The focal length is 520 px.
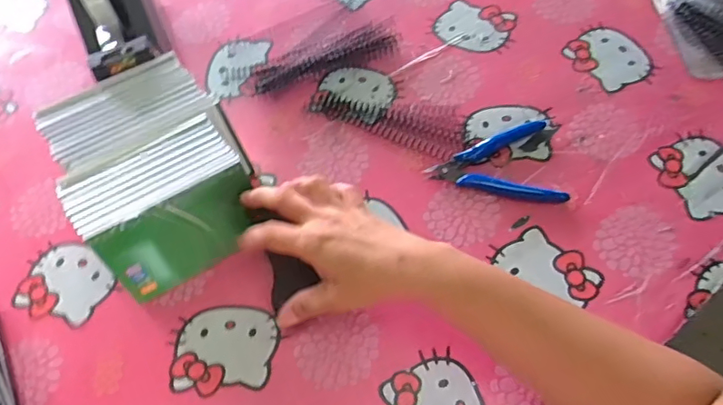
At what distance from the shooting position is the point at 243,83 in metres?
0.549

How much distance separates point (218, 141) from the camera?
431 mm

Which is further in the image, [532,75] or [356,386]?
[532,75]

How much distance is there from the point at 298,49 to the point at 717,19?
0.428 meters

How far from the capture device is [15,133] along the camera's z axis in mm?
543

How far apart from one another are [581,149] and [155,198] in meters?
0.379

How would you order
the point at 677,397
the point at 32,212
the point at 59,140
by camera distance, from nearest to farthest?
the point at 677,397
the point at 59,140
the point at 32,212

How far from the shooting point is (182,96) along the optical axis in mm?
452

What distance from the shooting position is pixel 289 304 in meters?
0.391

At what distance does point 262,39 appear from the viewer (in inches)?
22.84

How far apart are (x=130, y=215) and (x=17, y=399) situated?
0.565 ft

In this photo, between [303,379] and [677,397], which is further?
[303,379]

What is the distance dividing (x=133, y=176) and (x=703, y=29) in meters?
0.565

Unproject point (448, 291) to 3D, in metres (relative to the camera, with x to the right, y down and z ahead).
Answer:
(0.059, 0.060, 0.350)

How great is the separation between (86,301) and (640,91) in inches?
21.54

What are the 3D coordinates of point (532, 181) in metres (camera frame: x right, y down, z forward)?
(0.156, -0.020, 0.474)

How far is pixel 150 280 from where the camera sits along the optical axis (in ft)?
1.416

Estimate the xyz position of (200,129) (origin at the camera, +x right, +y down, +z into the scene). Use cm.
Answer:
(-13.6, -6.2, 43.9)

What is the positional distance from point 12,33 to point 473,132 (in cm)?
54.5

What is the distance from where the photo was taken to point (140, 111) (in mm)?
451

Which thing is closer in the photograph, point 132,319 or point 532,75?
point 132,319

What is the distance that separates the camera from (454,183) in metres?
0.474

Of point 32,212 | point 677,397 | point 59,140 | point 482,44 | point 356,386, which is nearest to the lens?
point 677,397
